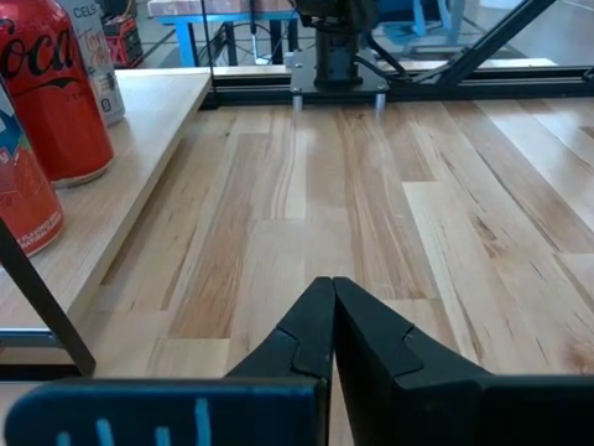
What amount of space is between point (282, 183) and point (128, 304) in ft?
0.576

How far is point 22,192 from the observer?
0.708 feet

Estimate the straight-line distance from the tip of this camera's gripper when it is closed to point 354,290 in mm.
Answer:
15

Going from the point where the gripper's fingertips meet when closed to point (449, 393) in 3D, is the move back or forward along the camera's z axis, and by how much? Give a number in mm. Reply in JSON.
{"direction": "back", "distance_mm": 67}

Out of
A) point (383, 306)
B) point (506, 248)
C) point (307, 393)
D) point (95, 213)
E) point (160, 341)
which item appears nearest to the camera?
point (307, 393)

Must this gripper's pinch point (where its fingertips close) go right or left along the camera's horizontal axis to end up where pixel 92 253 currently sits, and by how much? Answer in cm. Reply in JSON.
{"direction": "left", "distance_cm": 13.2}

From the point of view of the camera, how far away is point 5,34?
22.9 centimetres

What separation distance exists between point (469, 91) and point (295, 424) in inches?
22.68

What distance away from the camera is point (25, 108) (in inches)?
9.88

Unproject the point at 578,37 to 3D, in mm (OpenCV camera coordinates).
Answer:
(1813, -1191, 2561)

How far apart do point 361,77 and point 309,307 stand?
19.75 inches

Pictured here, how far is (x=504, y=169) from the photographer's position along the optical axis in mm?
387

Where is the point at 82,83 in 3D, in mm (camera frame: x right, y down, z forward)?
(-147, -95, 274)

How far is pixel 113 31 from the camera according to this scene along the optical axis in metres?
3.473

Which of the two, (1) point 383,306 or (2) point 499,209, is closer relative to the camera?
(1) point 383,306

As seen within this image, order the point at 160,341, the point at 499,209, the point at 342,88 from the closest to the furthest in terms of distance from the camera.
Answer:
the point at 160,341
the point at 499,209
the point at 342,88

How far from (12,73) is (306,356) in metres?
0.269

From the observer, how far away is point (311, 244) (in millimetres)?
305

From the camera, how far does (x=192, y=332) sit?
24.2 centimetres

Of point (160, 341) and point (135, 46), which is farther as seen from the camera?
point (135, 46)

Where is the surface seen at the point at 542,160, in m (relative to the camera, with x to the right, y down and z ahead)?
(0.245, -0.062, 0.398)

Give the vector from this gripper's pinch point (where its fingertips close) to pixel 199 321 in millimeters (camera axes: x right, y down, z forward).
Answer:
(-70, 41, 138)

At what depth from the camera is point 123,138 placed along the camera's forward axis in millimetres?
365

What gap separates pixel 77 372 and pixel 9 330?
4.6 centimetres

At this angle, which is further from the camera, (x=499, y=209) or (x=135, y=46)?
(x=135, y=46)

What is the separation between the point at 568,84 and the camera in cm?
52.4

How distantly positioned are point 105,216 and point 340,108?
0.343 metres
